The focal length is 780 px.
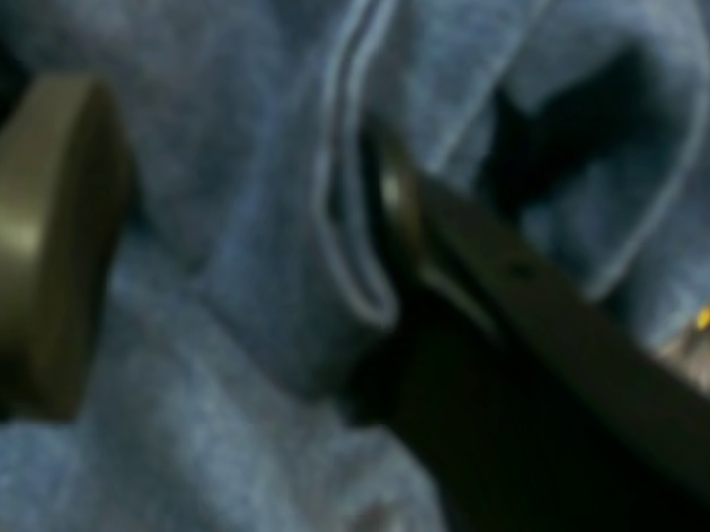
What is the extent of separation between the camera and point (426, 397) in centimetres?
9.2

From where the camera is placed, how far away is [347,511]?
0.160 m

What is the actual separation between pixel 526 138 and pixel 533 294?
51 millimetres

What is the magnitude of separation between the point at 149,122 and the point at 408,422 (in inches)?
2.05

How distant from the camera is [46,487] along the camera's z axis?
13.7 centimetres

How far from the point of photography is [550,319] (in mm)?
77

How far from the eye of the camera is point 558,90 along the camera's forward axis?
0.121 metres

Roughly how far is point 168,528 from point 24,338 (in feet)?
0.260

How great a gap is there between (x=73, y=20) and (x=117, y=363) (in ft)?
0.201

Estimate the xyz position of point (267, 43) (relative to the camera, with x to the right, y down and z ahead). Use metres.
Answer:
(-0.012, -0.031, 0.106)

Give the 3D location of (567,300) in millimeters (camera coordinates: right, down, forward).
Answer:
(20, 3, 80)

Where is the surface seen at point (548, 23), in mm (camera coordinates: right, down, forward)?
(28, -37, 122)

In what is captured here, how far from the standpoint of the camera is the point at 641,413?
6.7 centimetres

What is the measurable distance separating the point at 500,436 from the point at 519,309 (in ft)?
0.041

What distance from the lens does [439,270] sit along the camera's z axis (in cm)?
8.6

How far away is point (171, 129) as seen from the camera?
10.6 cm

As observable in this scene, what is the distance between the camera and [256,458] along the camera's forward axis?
14.5 centimetres

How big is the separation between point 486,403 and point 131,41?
0.208ft
